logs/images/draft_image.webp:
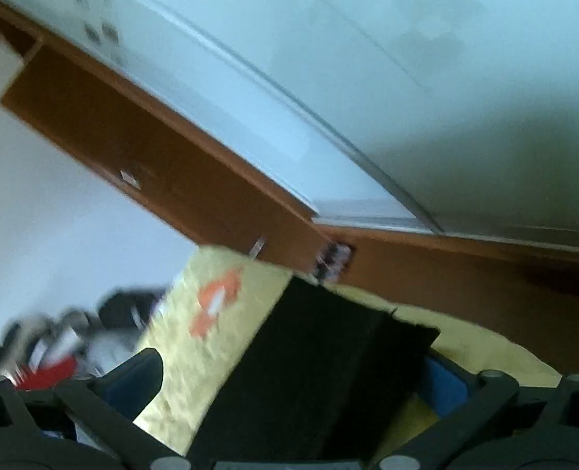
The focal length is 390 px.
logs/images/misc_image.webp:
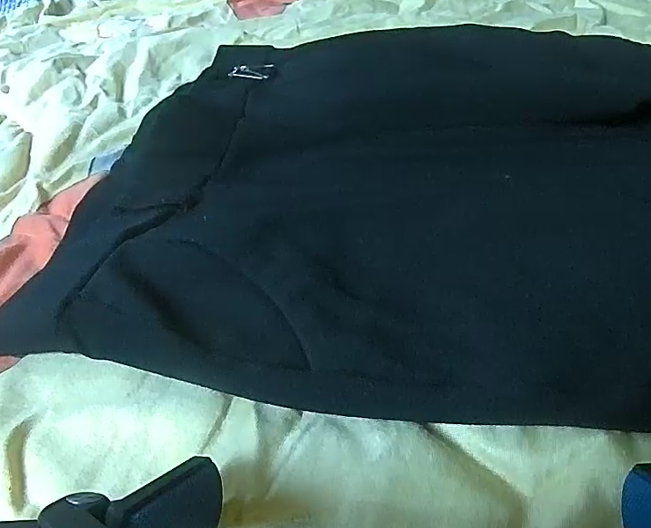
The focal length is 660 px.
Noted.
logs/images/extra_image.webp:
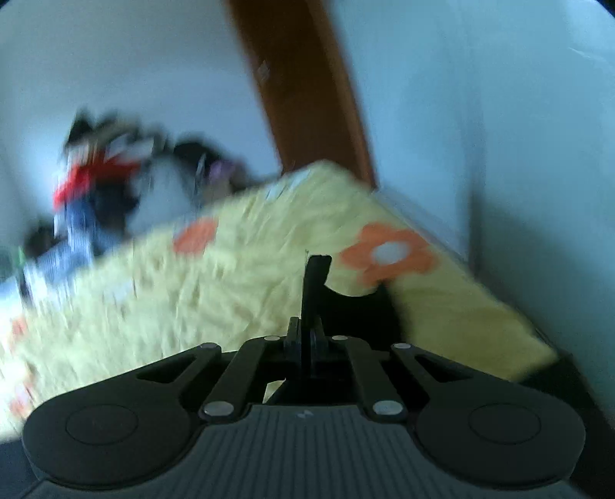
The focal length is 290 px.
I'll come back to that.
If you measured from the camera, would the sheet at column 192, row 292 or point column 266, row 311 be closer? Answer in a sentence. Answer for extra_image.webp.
Of the sheet at column 192, row 292 and point column 266, row 311, the lower depth value goes to point column 266, row 311.
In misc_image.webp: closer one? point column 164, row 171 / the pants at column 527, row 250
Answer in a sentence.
Comparing point column 164, row 171 and the pants at column 527, row 250, the smaller distance from the camera belongs to the pants at column 527, row 250.
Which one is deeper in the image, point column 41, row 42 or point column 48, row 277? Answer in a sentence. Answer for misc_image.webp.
Out of point column 48, row 277 and point column 41, row 42, the one further from the camera is point column 41, row 42.
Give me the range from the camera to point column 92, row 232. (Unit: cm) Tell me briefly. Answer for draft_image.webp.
Point column 92, row 232 sits 220.8 cm from the camera.
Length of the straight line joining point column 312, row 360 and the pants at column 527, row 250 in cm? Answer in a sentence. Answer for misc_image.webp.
The pants at column 527, row 250 lie at a distance from point column 312, row 360 of about 8.0 cm.
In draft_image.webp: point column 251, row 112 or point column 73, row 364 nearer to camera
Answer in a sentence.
Of point column 251, row 112 and point column 73, row 364, the camera is closer to point column 251, row 112.
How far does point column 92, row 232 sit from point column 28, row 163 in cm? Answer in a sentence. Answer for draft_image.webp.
The distance from point column 28, row 163 to point column 92, row 232 is 64.0 cm.
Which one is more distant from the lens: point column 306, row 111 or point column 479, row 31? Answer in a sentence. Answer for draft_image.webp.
Looking at point column 306, row 111 and point column 479, row 31, the one further back is point column 306, row 111.
